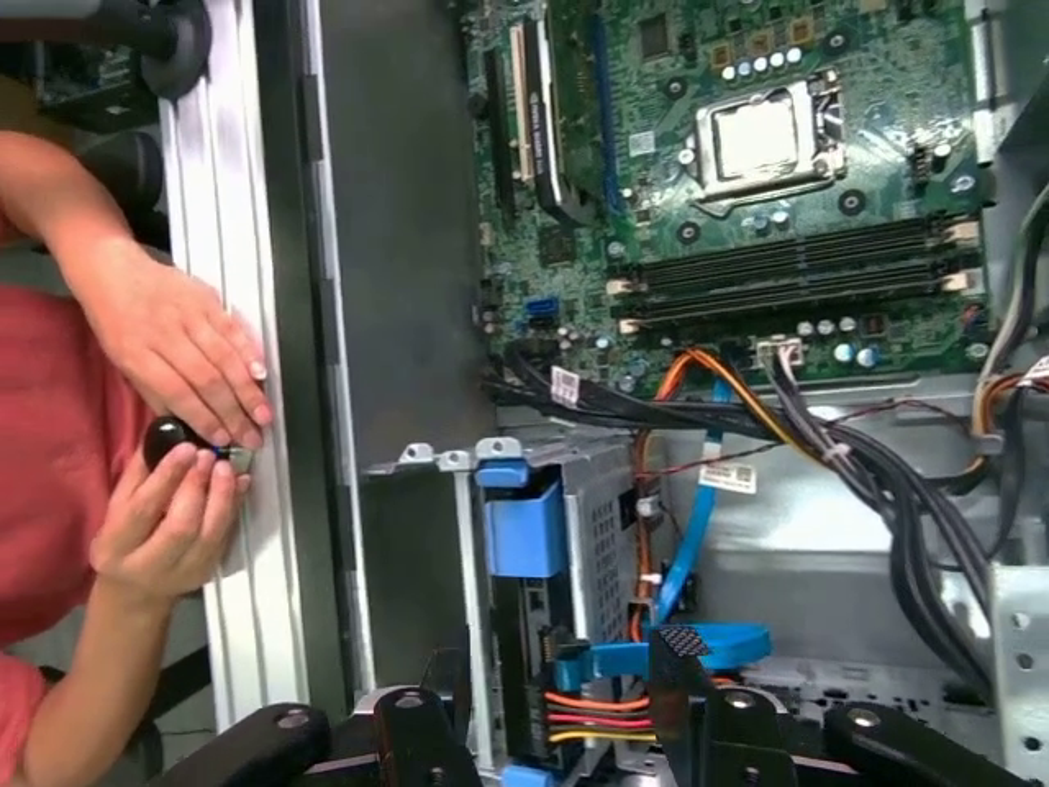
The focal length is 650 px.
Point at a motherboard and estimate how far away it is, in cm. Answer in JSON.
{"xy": [741, 179], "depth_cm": 31.5}
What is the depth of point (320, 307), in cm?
24.1
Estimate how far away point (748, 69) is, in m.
0.31
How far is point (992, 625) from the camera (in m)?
0.16
